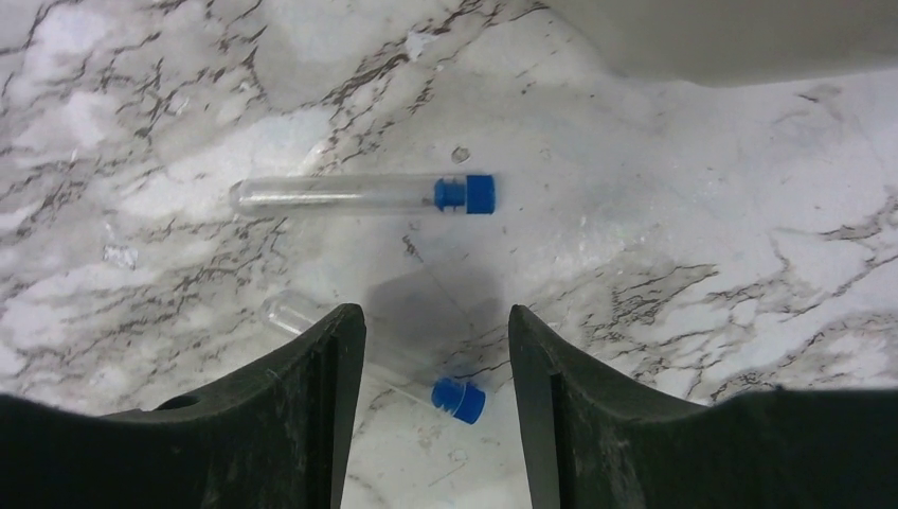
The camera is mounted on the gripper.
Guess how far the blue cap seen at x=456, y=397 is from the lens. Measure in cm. About 16.1 cm from the camera.
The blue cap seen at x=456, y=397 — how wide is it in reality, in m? About 0.012 m across.
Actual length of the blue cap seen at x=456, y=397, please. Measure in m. 0.019 m.
